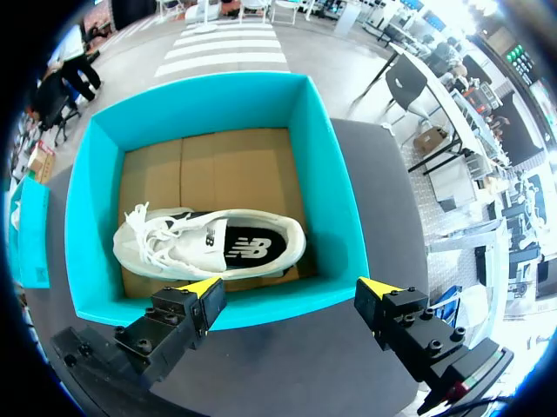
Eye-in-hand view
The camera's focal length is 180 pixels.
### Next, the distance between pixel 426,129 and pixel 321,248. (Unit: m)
Around 2.661 metres

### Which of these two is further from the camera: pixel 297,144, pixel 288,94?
Pixel 297,144

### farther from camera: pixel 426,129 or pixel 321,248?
Pixel 426,129

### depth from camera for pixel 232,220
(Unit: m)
Around 0.201 metres

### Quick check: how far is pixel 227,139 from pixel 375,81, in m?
Around 1.930 metres

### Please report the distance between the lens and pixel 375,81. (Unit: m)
Around 1.390 metres

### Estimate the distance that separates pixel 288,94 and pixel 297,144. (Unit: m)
Around 0.092 metres

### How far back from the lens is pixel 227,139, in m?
Around 0.307 metres

